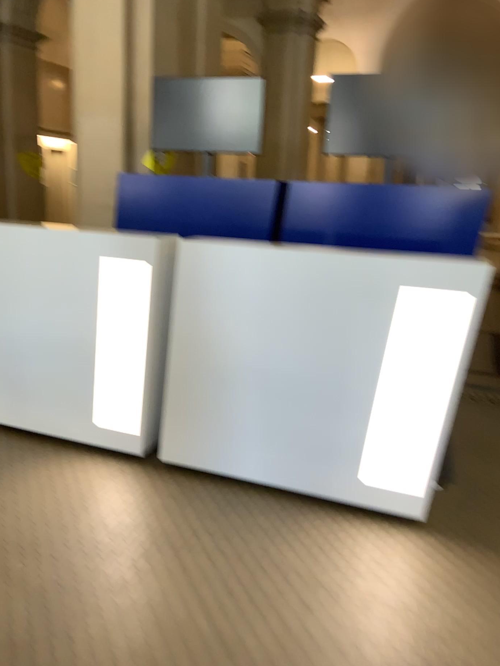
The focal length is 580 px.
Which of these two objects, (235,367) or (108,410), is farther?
(108,410)

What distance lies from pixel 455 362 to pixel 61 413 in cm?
203

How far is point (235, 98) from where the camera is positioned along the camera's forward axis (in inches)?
169

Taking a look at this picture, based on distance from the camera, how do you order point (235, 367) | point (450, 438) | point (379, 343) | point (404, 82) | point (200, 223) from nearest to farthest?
1. point (379, 343)
2. point (235, 367)
3. point (450, 438)
4. point (404, 82)
5. point (200, 223)

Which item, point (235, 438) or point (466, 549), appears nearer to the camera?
point (466, 549)

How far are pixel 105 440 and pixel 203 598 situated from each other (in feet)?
4.00

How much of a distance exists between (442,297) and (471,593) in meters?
1.11

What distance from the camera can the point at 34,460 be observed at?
9.80ft

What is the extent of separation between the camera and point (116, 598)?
6.61 feet

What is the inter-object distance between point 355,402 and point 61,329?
153 cm

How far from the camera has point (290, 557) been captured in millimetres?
2296

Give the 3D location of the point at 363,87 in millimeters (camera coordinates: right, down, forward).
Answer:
(768, -1660, 3933)

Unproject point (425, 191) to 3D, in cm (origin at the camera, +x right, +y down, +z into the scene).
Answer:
(113, -91, 374)

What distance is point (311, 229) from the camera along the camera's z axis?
4.01 meters

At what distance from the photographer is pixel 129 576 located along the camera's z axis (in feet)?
6.99

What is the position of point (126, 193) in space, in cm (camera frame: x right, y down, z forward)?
(-95, -108, 450)

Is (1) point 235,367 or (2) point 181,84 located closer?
(1) point 235,367

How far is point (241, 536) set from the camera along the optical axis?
7.94 ft

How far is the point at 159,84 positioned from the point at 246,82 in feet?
2.37

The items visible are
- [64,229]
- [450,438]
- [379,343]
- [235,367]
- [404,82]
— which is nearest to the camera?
[379,343]

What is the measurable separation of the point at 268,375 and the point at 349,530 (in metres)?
0.76

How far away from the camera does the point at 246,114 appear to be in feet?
14.0

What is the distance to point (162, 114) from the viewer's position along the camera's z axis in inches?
178
